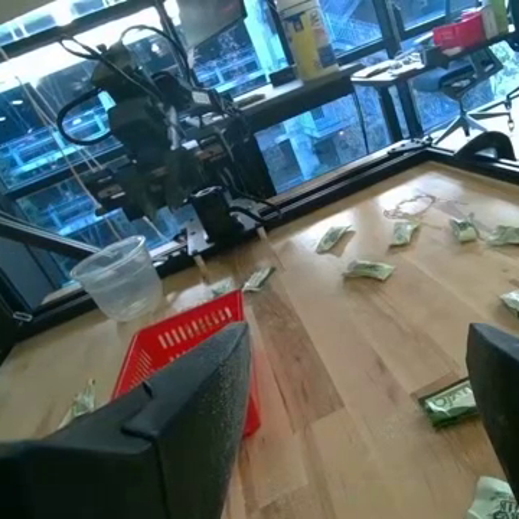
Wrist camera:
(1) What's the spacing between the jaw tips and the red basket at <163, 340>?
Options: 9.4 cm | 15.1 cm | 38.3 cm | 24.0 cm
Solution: 38.3 cm
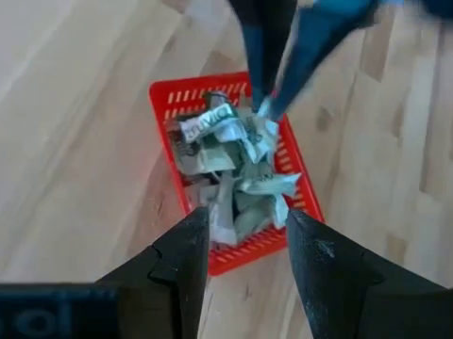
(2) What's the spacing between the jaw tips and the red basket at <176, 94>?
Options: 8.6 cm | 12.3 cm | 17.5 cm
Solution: 17.5 cm
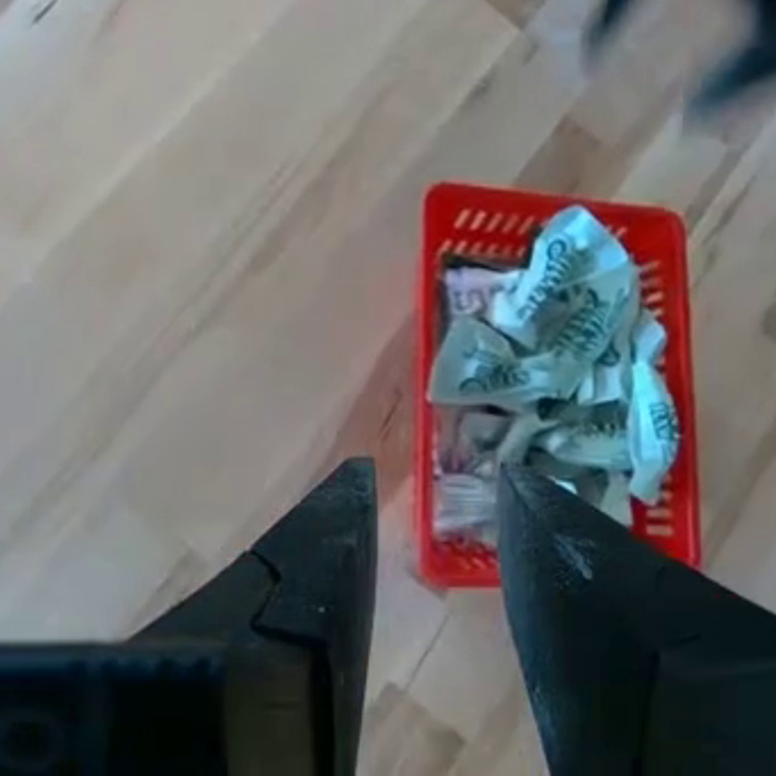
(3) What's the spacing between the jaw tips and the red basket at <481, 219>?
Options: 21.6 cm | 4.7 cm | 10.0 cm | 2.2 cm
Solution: 21.6 cm
